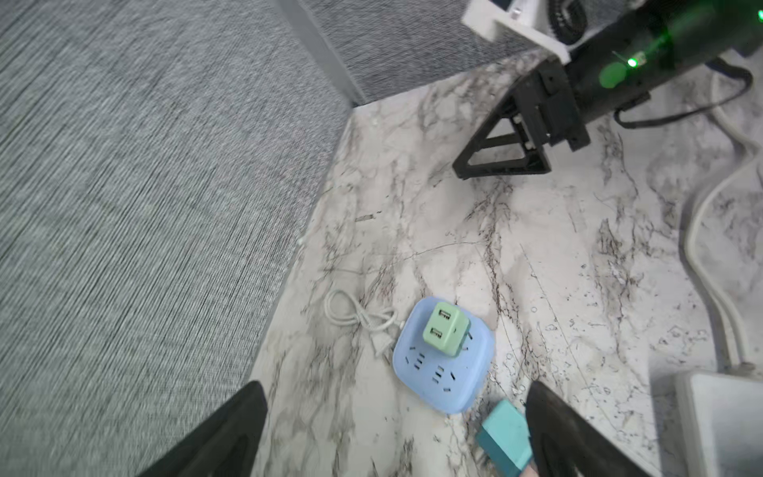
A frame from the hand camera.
Estimate how much forward motion is left before the fingertips draw level with the green plug located at (446, 334). [cm]
12.5
Check: the green plug located at (446, 334) lies to the left of the end effector?
No
If we only count the gripper's forward direction, how far is the blue square socket block located at (443, 374) from the fingertips in cm?
13.0
Give me the side offset to the blue square socket block located at (443, 374), measured from the fingertips. [cm] Count right as positive.
+5.5
